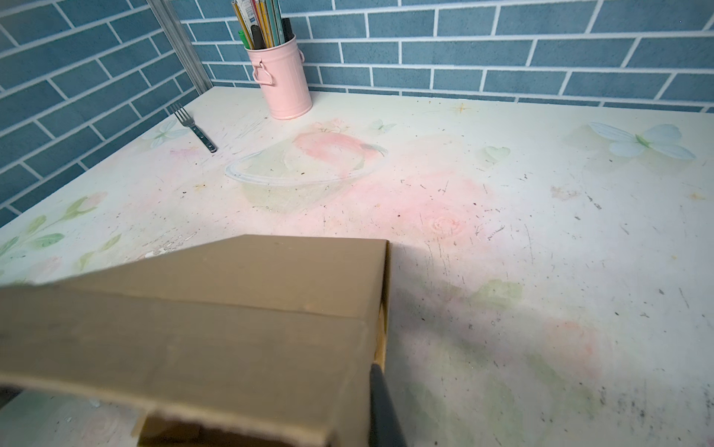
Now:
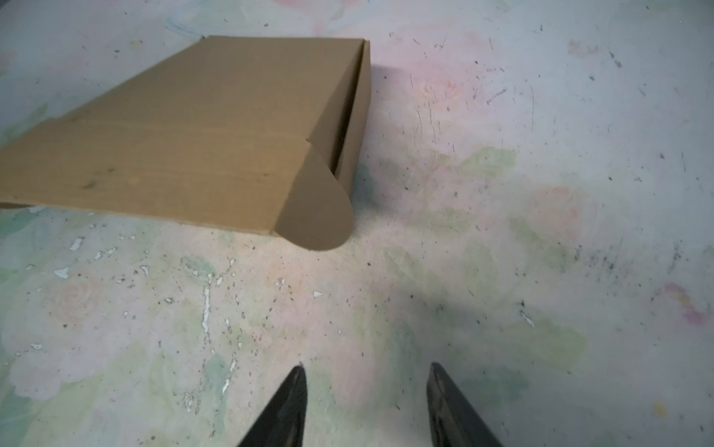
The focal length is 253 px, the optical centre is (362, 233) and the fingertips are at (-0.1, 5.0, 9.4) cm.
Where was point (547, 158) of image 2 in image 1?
[551, 292]
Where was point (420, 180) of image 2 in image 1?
[435, 311]
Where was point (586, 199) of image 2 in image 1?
[598, 335]
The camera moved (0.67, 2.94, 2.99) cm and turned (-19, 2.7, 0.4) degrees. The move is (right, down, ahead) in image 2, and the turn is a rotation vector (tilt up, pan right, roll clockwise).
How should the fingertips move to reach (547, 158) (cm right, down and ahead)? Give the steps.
Same point in image 1: (551, 292)
Lens distortion: small, but non-square pixels can throw off triangulation
Depth ≈ 21.8 cm
Right of the camera ≈ 15.9 cm
Down from the camera ≈ -6.1 cm
Offset = (right, down, depth) - fingertips = (15.9, -6.1, 21.8) - (-0.1, 5.0, 9.4) = (16.0, -11.1, 12.4) cm
Between the fingers? no
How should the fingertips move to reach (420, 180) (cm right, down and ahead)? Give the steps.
Same point in image 1: (435, 311)
Lens distortion: small, but non-square pixels can throw off triangulation
Depth ≈ 22.0 cm
Right of the camera ≈ 5.0 cm
Down from the camera ≈ -4.3 cm
Offset = (right, down, depth) - fingertips = (5.0, -4.3, 22.0) - (-0.1, 5.0, 9.4) = (5.1, -9.3, 12.6) cm
Between the fingers? no
